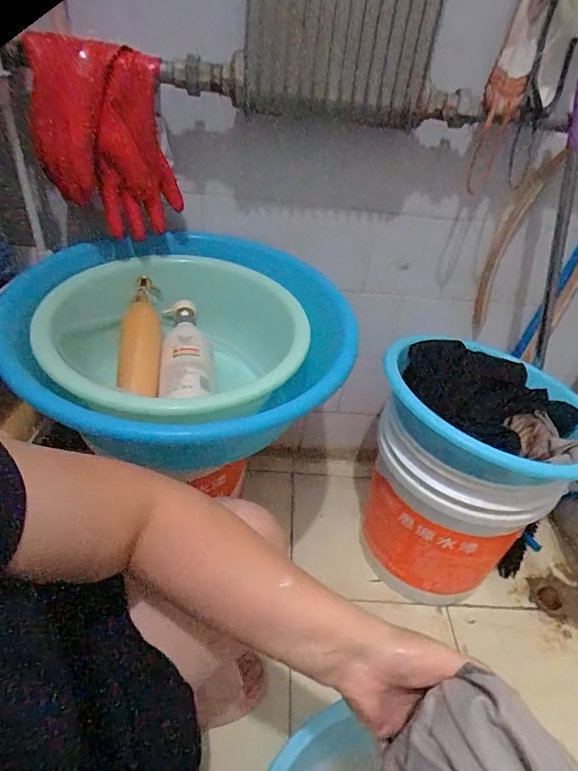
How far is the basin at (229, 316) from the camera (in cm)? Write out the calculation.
Edges: (29, 338), (311, 338)
Actual size ≈ 41.5 cm
Apparent size = 311 − 29 = 282 px
Focal length ≈ 460 px
Distance = focal length × actual size / apparent size = 460 × 41.5 / 282 = 67.7 cm
